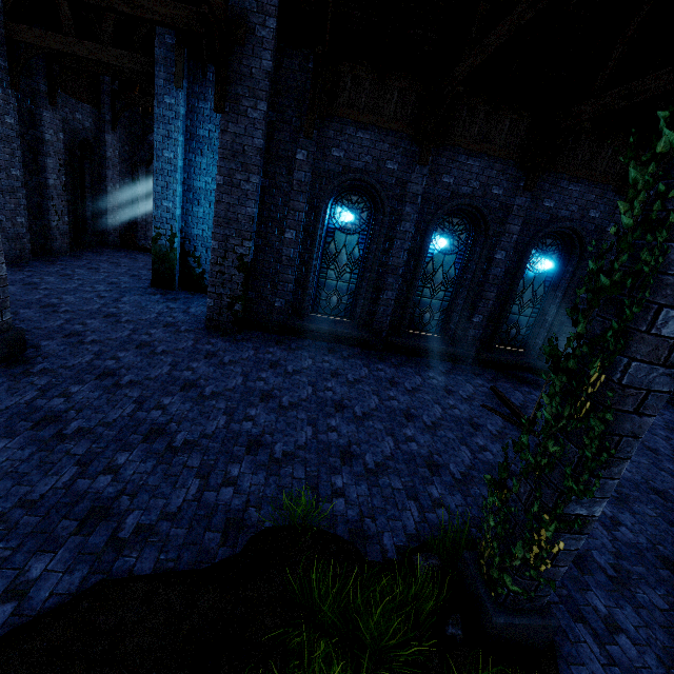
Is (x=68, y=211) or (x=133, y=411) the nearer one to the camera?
(x=133, y=411)

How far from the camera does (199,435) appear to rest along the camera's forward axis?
530 centimetres

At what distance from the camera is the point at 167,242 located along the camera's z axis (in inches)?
456

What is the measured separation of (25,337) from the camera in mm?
7047

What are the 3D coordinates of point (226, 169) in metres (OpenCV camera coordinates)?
(-2.64, -4.03, 8.09)

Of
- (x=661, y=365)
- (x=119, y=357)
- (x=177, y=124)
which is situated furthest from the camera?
(x=177, y=124)

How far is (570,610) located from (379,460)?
2.83 m

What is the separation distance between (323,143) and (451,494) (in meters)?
8.28

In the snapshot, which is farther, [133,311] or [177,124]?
[177,124]

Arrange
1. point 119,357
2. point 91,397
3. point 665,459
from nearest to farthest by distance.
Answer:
1. point 91,397
2. point 119,357
3. point 665,459

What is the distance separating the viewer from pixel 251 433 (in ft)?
18.4

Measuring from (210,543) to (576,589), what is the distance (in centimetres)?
438

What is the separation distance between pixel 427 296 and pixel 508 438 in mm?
4854

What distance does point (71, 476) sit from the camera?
13.6 ft

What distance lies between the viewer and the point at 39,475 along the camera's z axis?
13.4ft

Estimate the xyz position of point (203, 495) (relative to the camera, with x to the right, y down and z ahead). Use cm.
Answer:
(-169, 201, 428)

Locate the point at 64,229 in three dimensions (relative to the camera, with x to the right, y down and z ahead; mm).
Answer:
(-10969, -4349, 13578)

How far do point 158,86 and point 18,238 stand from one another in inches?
277

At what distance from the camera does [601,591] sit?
412 cm

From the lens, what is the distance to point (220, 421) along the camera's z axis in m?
5.72

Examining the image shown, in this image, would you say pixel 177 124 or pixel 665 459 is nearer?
pixel 665 459

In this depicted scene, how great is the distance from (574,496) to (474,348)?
8.37 m

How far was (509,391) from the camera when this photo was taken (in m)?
9.58
